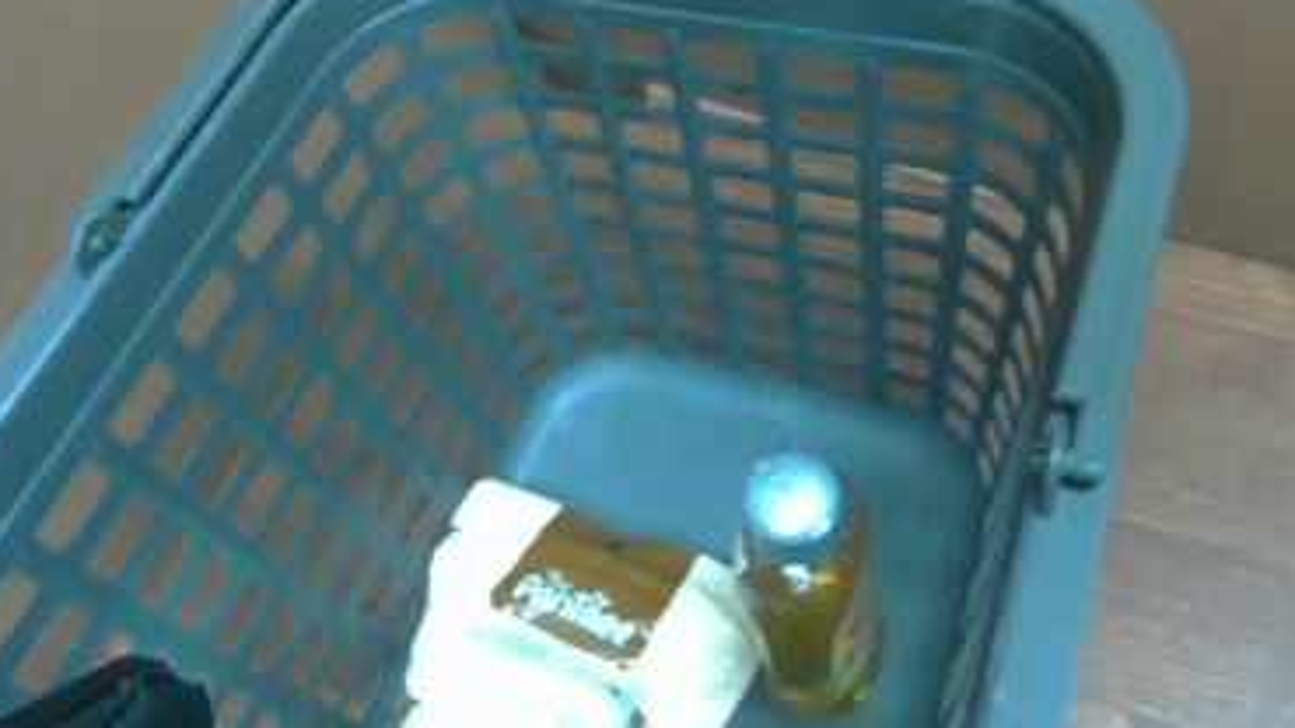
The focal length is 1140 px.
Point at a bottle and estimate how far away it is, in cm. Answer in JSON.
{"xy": [806, 586], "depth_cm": 36.5}
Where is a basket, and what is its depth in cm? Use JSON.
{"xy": [621, 194], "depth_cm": 47.8}
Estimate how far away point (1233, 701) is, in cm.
48.1
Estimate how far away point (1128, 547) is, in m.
0.52
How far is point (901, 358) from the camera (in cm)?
50.1
